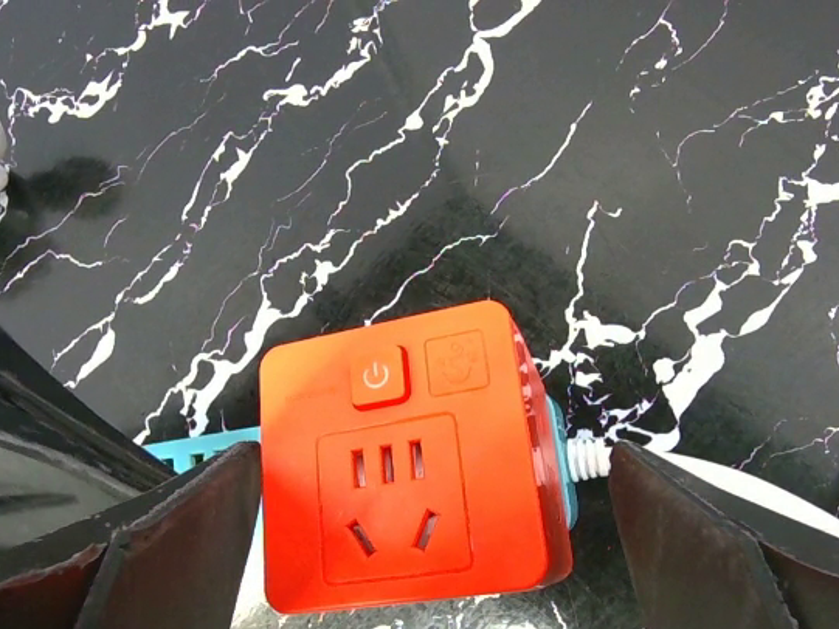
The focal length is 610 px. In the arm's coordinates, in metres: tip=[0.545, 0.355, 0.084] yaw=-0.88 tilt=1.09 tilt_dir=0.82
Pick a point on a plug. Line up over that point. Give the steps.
Plug: at (419, 479)
Where the gripper would land: (433, 457)
Error right in the picture ≈ 0.004 m
Error up in the picture ≈ -0.006 m
Picture right, in the arm's axes = (cos(yaw), sin(yaw)) = (cos(-0.88), sin(-0.88)) = (0.637, -0.771)
Picture up, in the arm's axes = (-sin(yaw), cos(yaw)) = (0.771, 0.637)
Move = error right · picture right + error up · picture up = 0.004 · (0.637, -0.771) + (-0.006) · (0.771, 0.637) = (-0.002, -0.007) m
New position = tip + move = (0.545, 0.355) + (-0.002, -0.007) = (0.543, 0.348) m
Length of the move = √((-0.002)² + (-0.007)²) = 0.007 m
Lined up already (within 0.02 m)? 0.007 < 0.02, so yes
